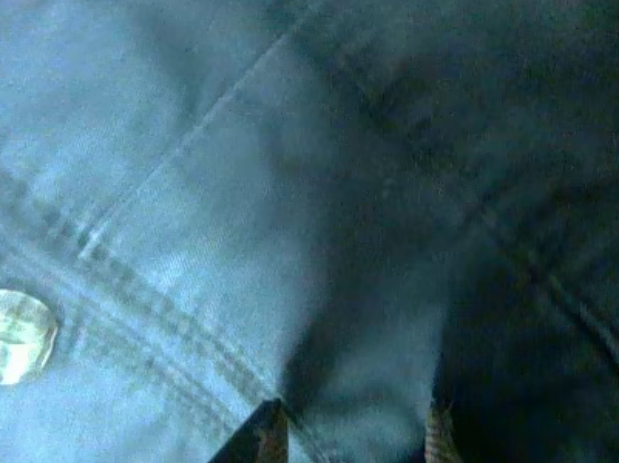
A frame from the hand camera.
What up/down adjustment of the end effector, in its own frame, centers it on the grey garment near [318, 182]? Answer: Up by 1.7 in.
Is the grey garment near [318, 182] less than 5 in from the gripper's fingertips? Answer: Yes.
